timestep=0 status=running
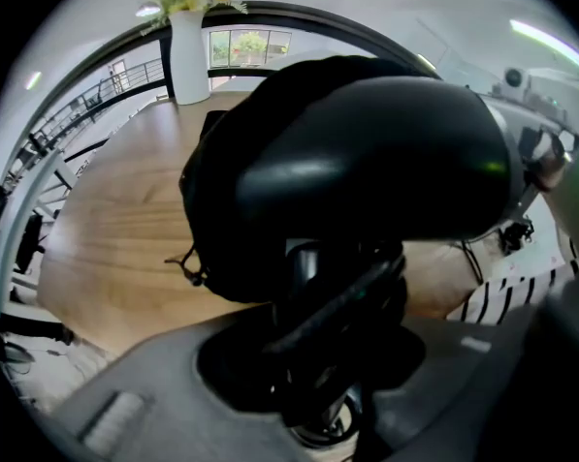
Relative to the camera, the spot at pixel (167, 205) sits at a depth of 14 cm.
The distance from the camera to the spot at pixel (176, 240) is 13 cm.
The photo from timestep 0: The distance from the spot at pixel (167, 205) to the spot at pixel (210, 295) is 11 cm.
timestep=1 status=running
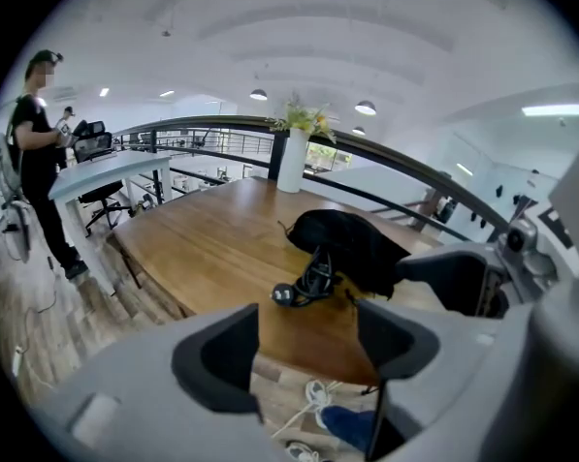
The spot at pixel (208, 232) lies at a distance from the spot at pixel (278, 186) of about 38 cm.
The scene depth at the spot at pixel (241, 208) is 40 cm.
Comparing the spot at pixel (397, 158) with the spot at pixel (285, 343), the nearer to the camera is the spot at pixel (285, 343).
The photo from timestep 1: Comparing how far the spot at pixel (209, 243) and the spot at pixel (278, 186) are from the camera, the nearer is the spot at pixel (209, 243).
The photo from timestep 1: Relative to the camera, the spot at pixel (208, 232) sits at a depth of 28 cm.
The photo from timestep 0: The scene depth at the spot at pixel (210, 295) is 11 cm.
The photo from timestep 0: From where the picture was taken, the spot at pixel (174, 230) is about 13 cm away.
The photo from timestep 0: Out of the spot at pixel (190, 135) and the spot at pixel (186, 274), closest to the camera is the spot at pixel (186, 274).
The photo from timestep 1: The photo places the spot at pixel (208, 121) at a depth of 75 cm.
